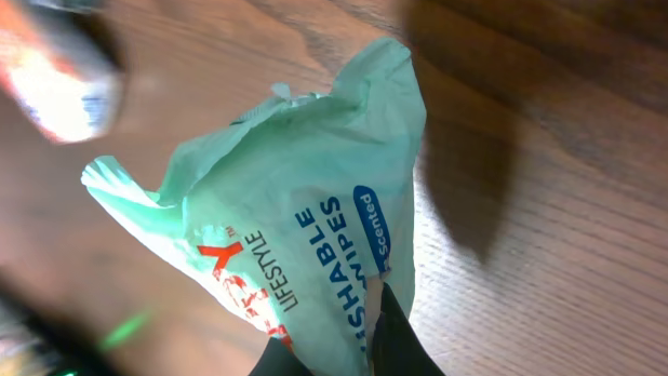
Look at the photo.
Input: Is the gap between the camera and the surface at (229, 71) smaller than 8 centimetres?
Output: nope
Input: Is the surface at (145, 254) further back in the scene than the surface at (277, 122)?
Output: yep
Input: What's the z-distance of the surface at (660, 305) from the camera? Tell me briefly.
Output: The depth is 11.4 centimetres.
Input: So which is further, the surface at (309, 146) or the surface at (66, 101)? Tell me briefly.
Output: That would be the surface at (66, 101).
Input: Where along the depth axis is the surface at (111, 28), counting from the camera? Tell me briefly.
Output: About 17.6 centimetres.
Input: Estimate the true distance between the surface at (66, 101) and the surface at (229, 71). Tell me briefly.
Output: About 8.9 centimetres apart.
